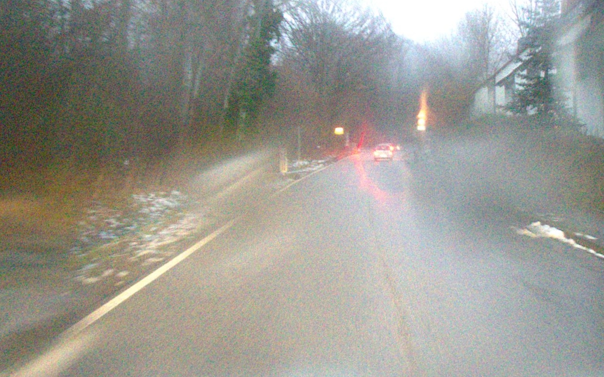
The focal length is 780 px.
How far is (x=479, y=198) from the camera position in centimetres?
2198

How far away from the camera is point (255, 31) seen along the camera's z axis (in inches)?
1428

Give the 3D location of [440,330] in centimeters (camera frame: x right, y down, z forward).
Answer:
(115, 113, 651)

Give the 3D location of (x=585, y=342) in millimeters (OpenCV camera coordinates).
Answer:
(2248, 1162, 6183)

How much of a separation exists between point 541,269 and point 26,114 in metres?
10.1

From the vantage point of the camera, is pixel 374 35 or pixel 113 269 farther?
pixel 374 35

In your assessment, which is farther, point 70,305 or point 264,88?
point 264,88

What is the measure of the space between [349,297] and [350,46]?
1224 inches

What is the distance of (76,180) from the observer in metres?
17.0

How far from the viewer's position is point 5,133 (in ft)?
46.8

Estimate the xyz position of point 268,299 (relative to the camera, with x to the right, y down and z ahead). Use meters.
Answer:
(-0.33, 1.04, 7.80)

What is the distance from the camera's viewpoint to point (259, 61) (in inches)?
1436

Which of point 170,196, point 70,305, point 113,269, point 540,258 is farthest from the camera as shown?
point 170,196

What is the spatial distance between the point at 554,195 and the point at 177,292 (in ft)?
45.5

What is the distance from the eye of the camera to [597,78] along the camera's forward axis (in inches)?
1168

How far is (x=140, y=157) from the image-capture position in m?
25.0

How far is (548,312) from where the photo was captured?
7.27 m

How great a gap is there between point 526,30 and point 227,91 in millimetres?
12555

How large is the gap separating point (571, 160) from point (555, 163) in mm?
2366

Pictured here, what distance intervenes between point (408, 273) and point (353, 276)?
74cm

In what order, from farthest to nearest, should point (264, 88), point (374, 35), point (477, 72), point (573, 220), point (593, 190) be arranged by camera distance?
point (477, 72) → point (264, 88) → point (374, 35) → point (593, 190) → point (573, 220)

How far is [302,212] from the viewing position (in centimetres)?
1713

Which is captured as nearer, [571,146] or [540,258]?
[540,258]
